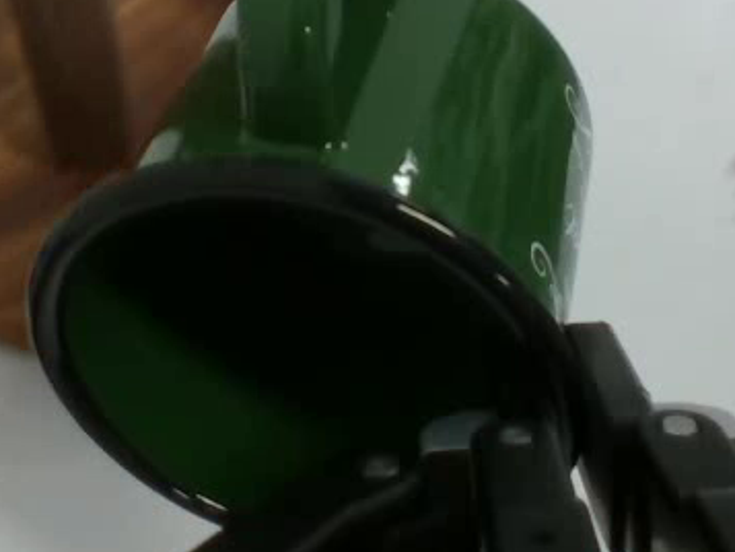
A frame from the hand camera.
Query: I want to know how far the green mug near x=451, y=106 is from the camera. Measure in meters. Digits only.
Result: 0.180
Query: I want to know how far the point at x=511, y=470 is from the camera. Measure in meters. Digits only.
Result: 0.142
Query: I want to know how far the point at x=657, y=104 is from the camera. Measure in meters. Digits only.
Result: 0.413
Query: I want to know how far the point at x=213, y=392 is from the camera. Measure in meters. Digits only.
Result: 0.225
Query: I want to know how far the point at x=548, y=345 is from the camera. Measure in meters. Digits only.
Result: 0.173
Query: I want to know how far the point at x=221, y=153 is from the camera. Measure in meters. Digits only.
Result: 0.162
